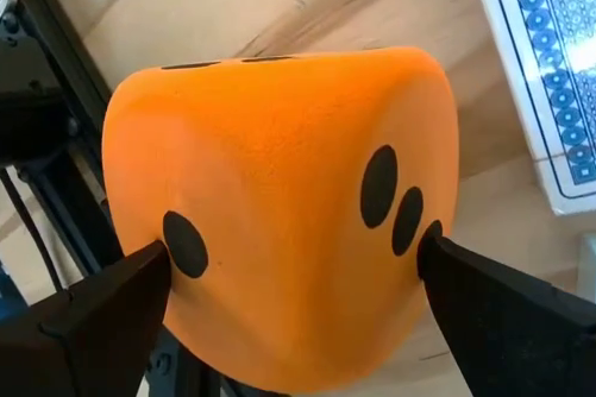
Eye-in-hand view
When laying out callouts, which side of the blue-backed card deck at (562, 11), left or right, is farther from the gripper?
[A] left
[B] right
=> B
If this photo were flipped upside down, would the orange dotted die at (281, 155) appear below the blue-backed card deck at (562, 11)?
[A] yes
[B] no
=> B
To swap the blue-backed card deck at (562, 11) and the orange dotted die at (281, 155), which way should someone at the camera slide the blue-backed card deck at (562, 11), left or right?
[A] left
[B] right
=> A
